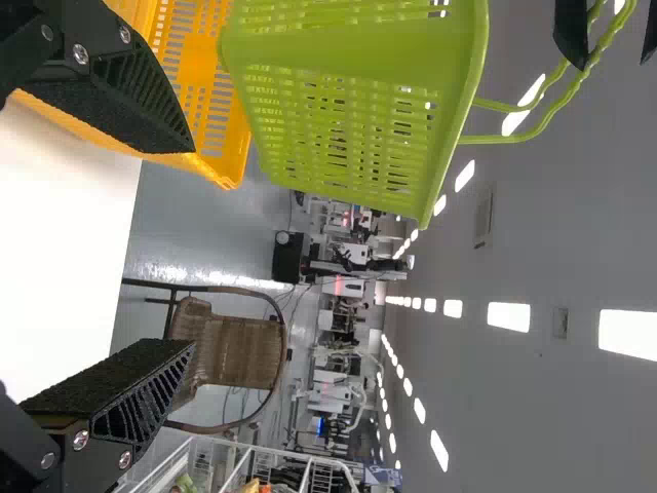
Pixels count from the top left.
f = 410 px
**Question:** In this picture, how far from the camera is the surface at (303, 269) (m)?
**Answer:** Roughly 4.804 m.

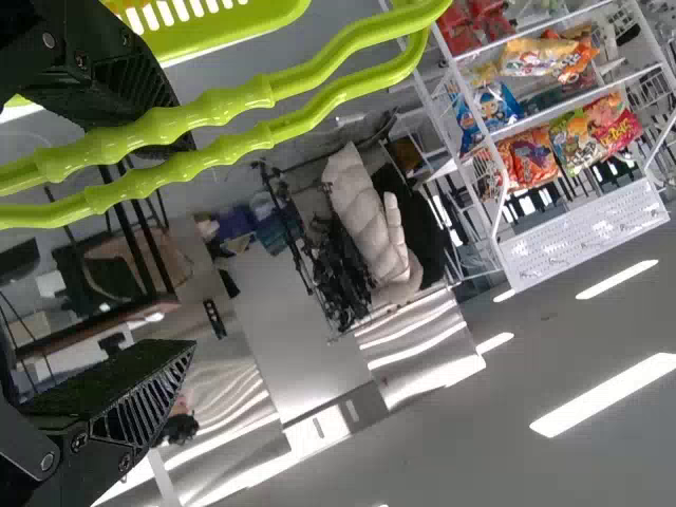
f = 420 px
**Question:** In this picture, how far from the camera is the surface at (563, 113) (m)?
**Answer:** Roughly 1.516 m.

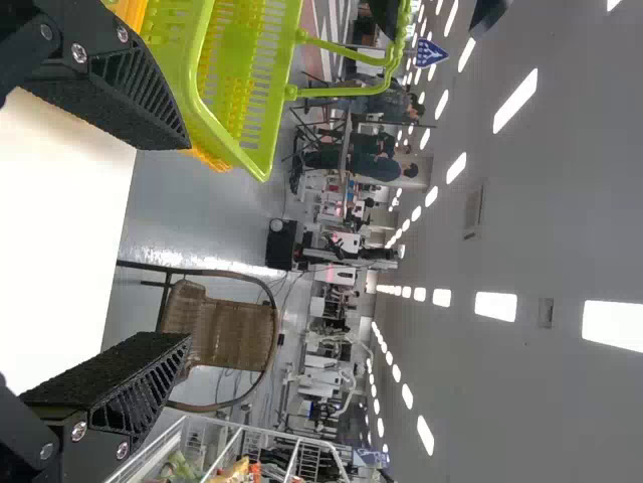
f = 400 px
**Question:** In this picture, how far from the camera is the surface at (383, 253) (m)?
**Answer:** Roughly 4.686 m.

